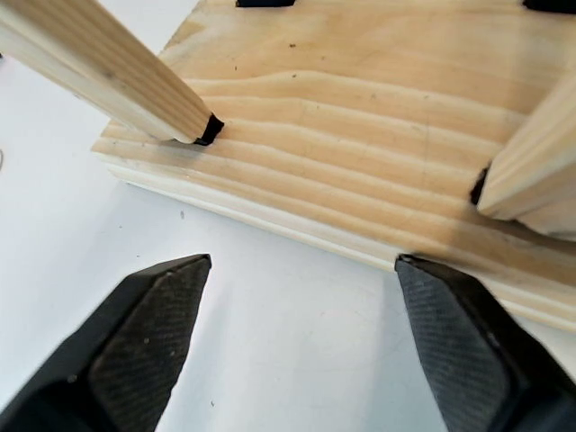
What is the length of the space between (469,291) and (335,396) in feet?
0.198

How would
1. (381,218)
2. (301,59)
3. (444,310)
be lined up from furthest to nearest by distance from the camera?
(301,59)
(381,218)
(444,310)

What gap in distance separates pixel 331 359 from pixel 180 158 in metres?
0.107

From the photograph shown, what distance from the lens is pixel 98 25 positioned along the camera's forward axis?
0.075m

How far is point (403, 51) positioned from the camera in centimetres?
11.1

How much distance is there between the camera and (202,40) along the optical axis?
0.502 ft

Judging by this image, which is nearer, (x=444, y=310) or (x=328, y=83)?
(x=444, y=310)

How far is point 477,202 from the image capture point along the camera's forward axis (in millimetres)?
86

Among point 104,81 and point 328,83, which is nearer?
point 104,81

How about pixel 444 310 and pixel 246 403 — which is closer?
pixel 444 310

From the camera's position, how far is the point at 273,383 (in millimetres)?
102

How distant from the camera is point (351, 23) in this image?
0.123m

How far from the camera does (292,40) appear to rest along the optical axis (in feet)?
0.426

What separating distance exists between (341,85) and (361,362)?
4.31 inches

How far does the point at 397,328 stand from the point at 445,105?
83 millimetres

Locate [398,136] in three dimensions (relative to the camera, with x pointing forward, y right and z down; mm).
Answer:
(100, 37, -37)

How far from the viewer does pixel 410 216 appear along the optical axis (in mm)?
91

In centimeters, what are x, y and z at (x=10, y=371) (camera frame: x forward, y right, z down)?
(12.8, -13.9, 6.4)

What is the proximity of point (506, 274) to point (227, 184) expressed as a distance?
102 millimetres

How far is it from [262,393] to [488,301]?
82 mm

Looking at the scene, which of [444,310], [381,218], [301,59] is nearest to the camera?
[444,310]

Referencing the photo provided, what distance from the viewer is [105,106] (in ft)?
0.322

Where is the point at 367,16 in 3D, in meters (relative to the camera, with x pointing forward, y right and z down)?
(0.122, 0.031, -0.099)
